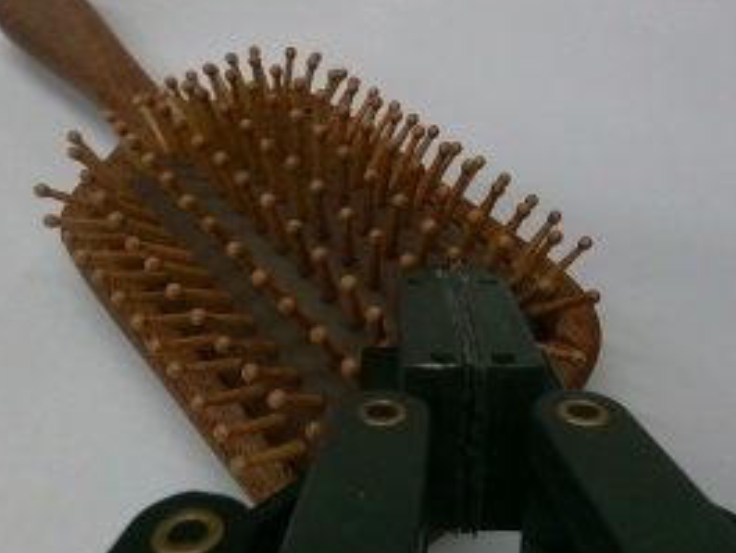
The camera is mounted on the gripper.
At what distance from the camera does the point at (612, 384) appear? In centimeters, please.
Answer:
12.8 centimeters.
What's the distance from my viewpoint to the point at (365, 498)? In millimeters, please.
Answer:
56 millimeters.
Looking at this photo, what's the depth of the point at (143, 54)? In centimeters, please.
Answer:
22.1 centimeters.
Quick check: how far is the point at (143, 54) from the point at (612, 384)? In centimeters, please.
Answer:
19.3 centimeters.
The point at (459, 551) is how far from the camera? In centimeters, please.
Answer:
11.2 centimeters.
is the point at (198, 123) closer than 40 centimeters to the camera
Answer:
Yes.
